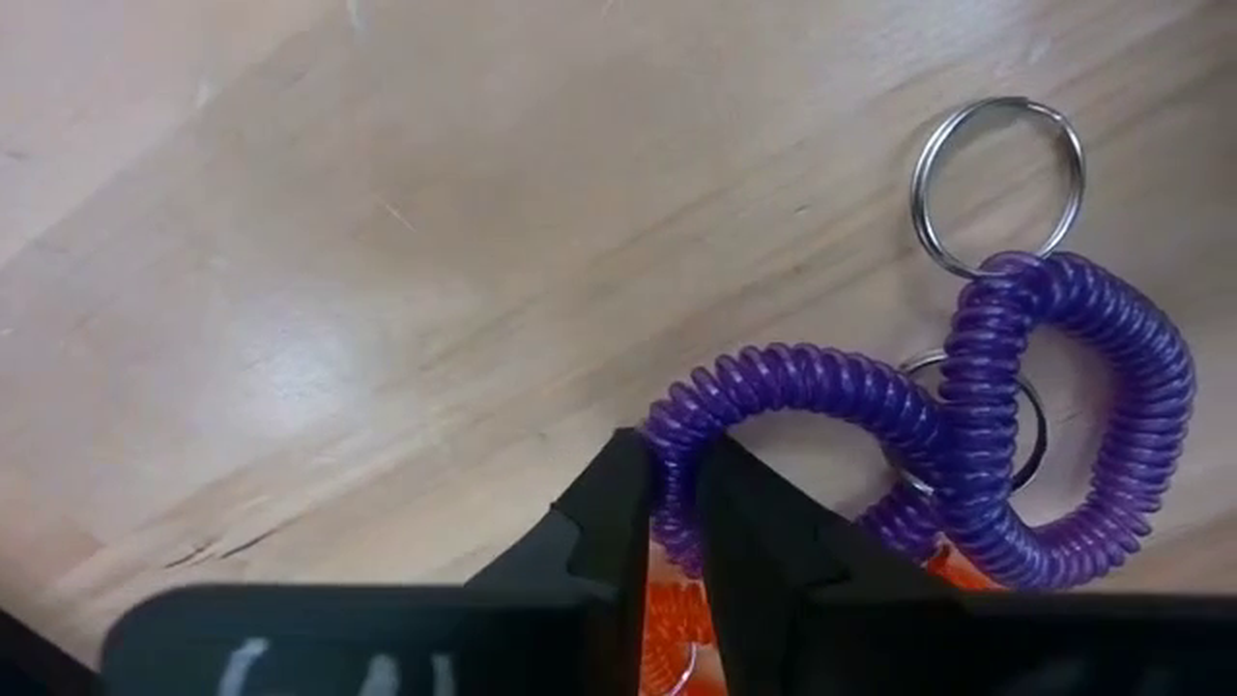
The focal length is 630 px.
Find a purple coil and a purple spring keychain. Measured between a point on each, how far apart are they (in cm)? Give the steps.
Purple coil: at (1058, 290), depth ≈ 8.1 cm
Purple spring keychain: at (948, 437), depth ≈ 9.0 cm
Gap across the image ≈ 2.2 cm
Depth gap = 9.0 - 8.1 = 0.9 cm
Distance = sqrt(gap across the image^2 + depth gap^2) = sqrt(2.2^2 + 0.9^2) = 2.4 cm
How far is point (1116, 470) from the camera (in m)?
0.096
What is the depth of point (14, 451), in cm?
10.1
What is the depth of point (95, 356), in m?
0.092
